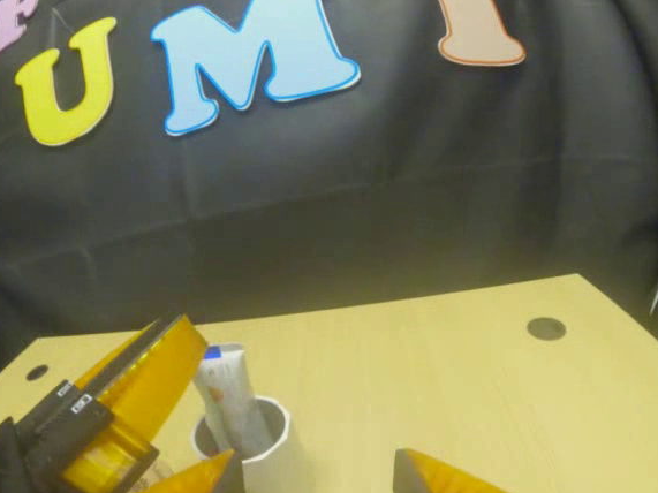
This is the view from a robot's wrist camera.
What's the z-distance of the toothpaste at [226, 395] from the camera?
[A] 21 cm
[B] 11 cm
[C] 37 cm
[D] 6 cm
[A]
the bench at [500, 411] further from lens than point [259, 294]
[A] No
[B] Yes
[A]
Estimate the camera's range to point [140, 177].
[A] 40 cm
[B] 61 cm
[B]
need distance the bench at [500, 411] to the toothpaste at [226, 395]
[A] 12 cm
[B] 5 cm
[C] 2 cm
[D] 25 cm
[D]
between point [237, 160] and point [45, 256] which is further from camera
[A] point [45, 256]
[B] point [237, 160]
[A]
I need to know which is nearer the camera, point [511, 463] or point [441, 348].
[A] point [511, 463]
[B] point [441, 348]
[A]
